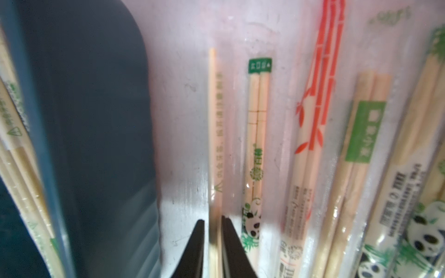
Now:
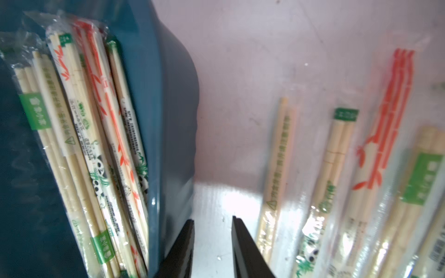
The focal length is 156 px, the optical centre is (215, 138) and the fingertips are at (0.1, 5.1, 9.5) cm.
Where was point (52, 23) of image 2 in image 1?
out of view
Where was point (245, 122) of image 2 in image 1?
[180, 90]
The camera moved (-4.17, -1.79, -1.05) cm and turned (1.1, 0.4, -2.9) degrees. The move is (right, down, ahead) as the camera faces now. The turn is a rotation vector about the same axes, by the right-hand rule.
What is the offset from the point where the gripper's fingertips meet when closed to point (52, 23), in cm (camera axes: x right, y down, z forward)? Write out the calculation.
Same point in image 1: out of view, so can't triangulate
Estimated depth ~ 10.2 cm
Right of the camera ~ -10.7 cm
Down from the camera ~ -7.1 cm
Offset = (right, down, depth) - fingertips = (-10.7, -7.1, 10.2) - (0.1, 5.1, 9.5) = (-10.8, -12.2, 0.7) cm
Between the fingers? no
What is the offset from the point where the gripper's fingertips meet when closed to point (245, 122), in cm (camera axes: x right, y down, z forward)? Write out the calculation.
Same point in image 1: (180, 90)
Lens distortion: small
Without the rotation = (180, 90) rotated by (-1.1, -0.4, 2.9) degrees = (181, 91)
Disparity in x = 181 - 245 = -64 px
Pixels from centre = 181 - 215 = -34 px
Depth = (focal length * move right - pixels from centre * move ahead) / disparity = (156 * (-4.17) - (-34) * (-1.05)) / (-64) = (-650.52 - 35.7) / (-64) = -686.22 / (-64) = 10.7 cm
Right of the camera = (x - centre x) * depth / focal length = (245 - 215) * 10.7 / 156 = 2.1 cm
Down from the camera = (y - centre y) * depth / focal length = (122 - 138) * 10.7 / 156 = -1.1 cm
Offset = (right, down, depth) - fingertips = (2.1, -1.1, 10.7) - (0.1, 5.1, 9.5) = (2.0, -6.2, 1.2) cm
Between the fingers? no
